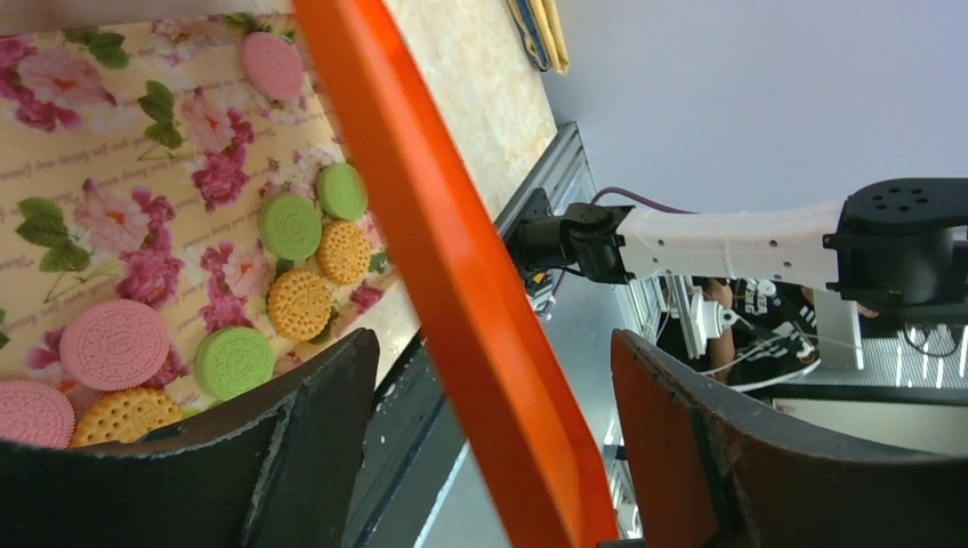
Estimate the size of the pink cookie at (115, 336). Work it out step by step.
Real span ≈ 4.3 cm
Opposite edges: (115, 300), (115, 389)
Apparent span = 389 - 300 = 89 px
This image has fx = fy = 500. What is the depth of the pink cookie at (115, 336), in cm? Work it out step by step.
Distance from the camera = focal length × real span / apparent span = 500 × 4.3 / 89 = 24.2 cm
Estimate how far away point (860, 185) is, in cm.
73.7
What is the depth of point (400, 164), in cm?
17.3
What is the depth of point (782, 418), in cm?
8.2
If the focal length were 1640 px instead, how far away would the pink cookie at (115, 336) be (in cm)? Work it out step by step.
Distance from the camera = focal length × real span / apparent span = 1640 × 4.3 / 89 = 79.2 cm
